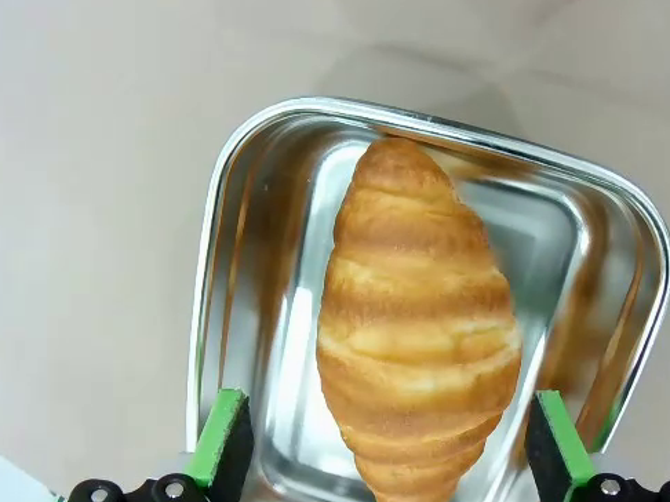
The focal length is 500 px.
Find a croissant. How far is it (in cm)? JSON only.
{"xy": [418, 324], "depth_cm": 14.2}
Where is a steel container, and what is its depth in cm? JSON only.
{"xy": [222, 242], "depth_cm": 13.8}
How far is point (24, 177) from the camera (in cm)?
20.0
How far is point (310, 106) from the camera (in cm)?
11.6
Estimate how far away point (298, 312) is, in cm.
18.7
